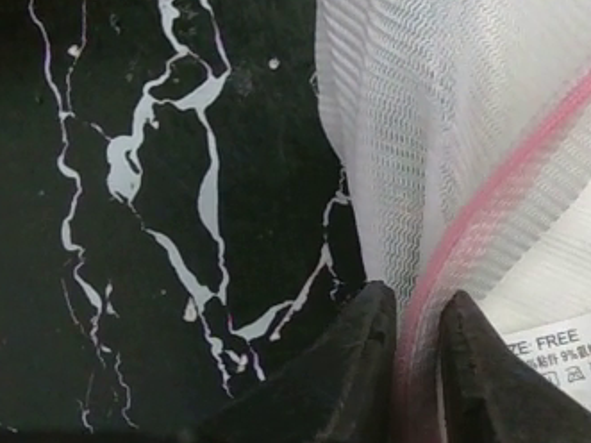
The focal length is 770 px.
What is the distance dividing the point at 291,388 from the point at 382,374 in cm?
2.8

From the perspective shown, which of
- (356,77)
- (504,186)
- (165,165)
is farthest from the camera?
(165,165)

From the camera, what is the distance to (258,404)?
0.092m

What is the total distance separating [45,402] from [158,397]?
3.9 cm

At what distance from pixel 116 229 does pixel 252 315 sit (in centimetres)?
5.0

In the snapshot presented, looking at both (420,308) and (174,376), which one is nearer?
(420,308)

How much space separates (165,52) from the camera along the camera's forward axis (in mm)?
242

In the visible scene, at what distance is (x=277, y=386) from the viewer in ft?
0.319

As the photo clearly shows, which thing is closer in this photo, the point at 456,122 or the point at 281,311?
the point at 456,122

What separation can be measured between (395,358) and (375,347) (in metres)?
0.016

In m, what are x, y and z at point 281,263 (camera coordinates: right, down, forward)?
(-0.003, 0.013, 0.247)

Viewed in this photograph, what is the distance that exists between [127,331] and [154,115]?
7.1 cm

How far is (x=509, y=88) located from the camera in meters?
0.130

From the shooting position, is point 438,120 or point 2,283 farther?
point 2,283

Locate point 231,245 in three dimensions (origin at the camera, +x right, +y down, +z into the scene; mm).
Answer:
(-19, 8, 250)

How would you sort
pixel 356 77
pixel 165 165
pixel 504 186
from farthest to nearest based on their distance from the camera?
pixel 165 165 > pixel 356 77 > pixel 504 186

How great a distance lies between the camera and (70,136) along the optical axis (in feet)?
0.831

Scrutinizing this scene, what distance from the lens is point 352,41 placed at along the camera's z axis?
153mm

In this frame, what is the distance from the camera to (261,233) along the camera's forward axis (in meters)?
0.247

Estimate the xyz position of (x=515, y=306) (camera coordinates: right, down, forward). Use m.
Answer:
(0.047, 0.018, 0.159)

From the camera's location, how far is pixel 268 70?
9.29 inches

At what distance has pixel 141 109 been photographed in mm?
247

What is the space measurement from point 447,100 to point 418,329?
0.041 metres
